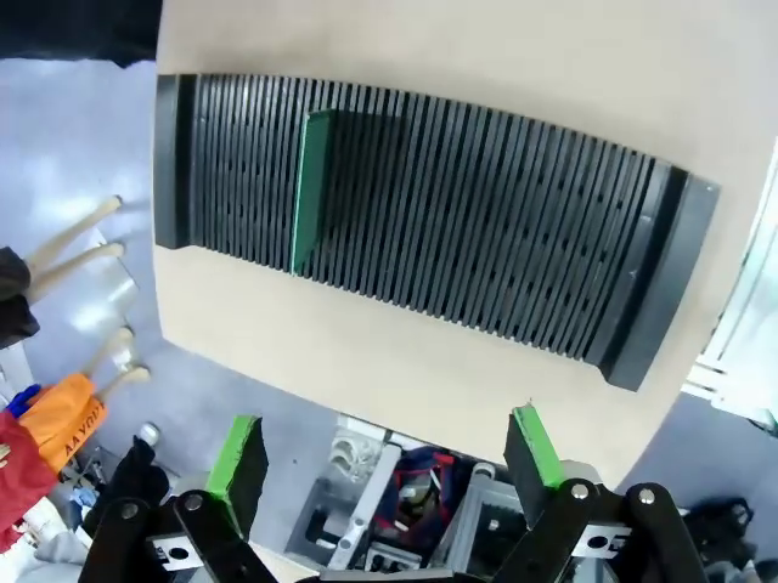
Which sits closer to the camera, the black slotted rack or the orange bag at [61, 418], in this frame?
the black slotted rack

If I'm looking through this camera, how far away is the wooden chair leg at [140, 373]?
about 198.0 centimeters

